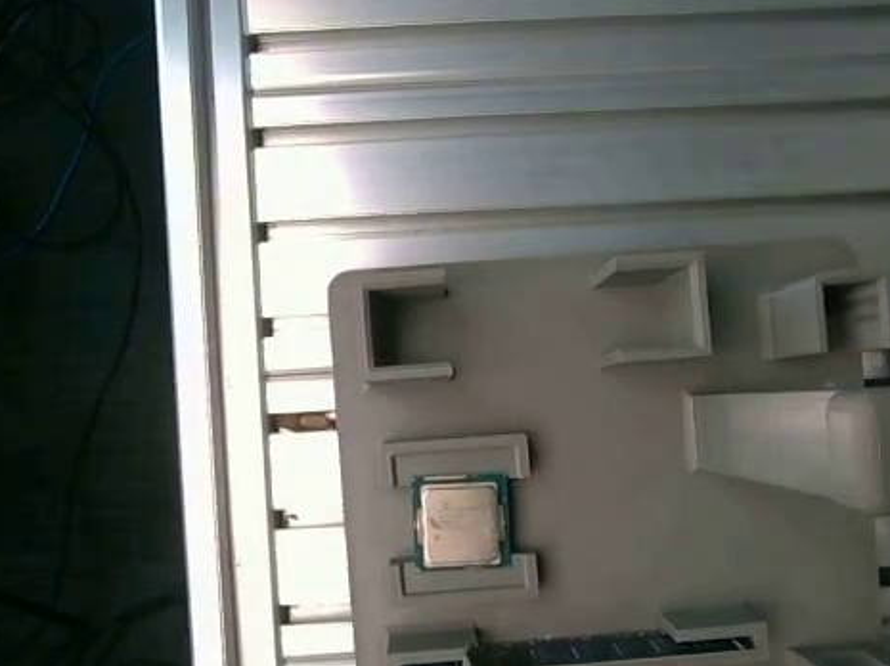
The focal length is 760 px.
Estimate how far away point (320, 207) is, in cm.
31.6
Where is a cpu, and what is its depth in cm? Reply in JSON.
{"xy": [456, 523], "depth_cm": 29.5}
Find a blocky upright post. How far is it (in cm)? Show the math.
Pixel: (831, 446)
Opposite edges: (829, 390), (834, 501)
Apparent span = √((834 − 829)² + (501 − 390)²) = 111 px
Physical span ≈ 2.8 cm
Depth = focal length × physical span ÷ apparent span = 760 × 2.8 ÷ 111 = 19.2 cm
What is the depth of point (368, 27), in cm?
31.7
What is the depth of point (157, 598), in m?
1.150
